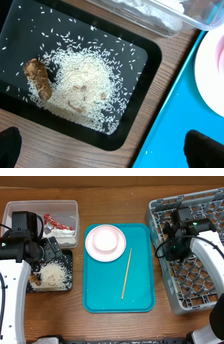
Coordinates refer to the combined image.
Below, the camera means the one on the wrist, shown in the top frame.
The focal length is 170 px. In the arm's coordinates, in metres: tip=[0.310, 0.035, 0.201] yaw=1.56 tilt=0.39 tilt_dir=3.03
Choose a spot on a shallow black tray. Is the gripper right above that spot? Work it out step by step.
Shallow black tray: at (13, 33)
Spot straight below the gripper: (98, 87)
Error right in the picture ≈ -0.143 m
Error up in the picture ≈ 0.090 m
Picture right, in the arm's axes = (cos(yaw), sin(yaw)) = (cos(1.56), sin(1.56)) = (0.011, 1.000)
Picture up, in the arm's axes = (-sin(yaw), cos(yaw)) = (-1.000, 0.011)
Move = error right × picture right + error up × picture up = -0.143 × (0.011, 1.000) + 0.090 × (-1.000, 0.011) = (-0.092, -0.142) m
Target = tip + move = (0.310, 0.035) + (-0.092, -0.142) = (0.218, -0.107) m
Length of the move = √((-0.092)² + (-0.142)²) = 0.169 m
Lined up (within 0.02 m)? 0.169 ≥ 0.02, so no
